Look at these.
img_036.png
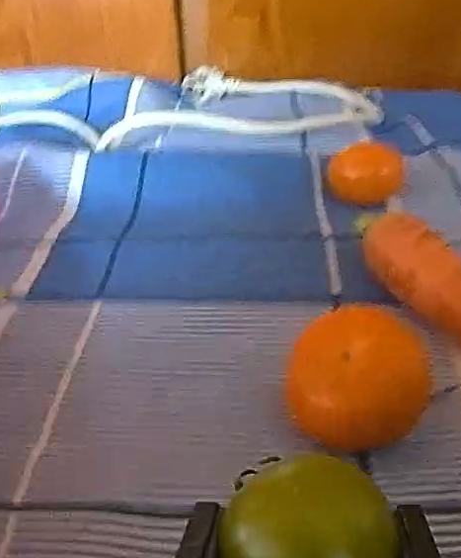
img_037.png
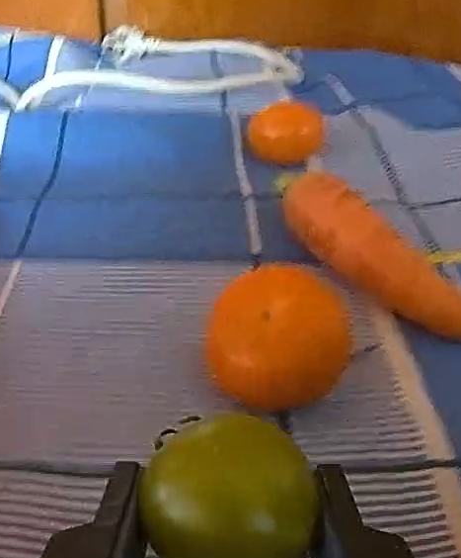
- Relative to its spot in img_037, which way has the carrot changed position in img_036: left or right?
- right
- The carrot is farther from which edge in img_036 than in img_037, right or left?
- left
